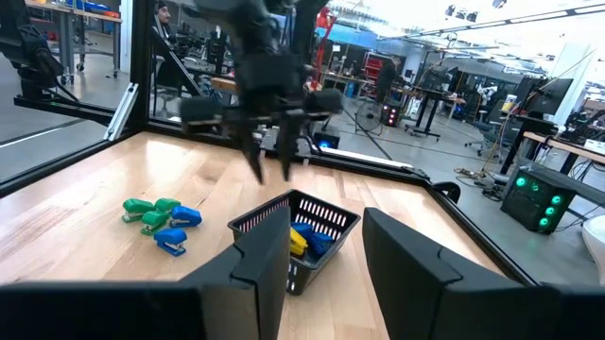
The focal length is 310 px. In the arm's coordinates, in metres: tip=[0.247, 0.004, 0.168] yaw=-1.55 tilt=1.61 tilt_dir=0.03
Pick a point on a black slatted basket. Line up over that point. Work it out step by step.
Black slatted basket: pixel (333, 221)
Spot straight below the gripper: below the image
Offset right in the image ≈ 0.065 m
Offset up in the image ≈ 0.294 m
Image right, in the arm's axes = (cos(yaw), sin(yaw)) = (cos(-1.55), sin(-1.55)) = (0.021, -1.000)
Image up, in the arm's axes = (-sin(yaw), cos(yaw)) = (1.000, 0.021)
Move = offset right × image right + offset up × image up = 0.065 × (0.021, -1.000) + 0.294 × (1.000, 0.021) = (0.295, -0.059) m
Goal = tip + move = (0.247, 0.004) + (0.295, -0.059) = (0.542, -0.055) m
Distance to move = √(0.295² + (-0.059)²) = 0.301 m
Lined up already (within 0.02 m)? 0.301 ≥ 0.02, so no
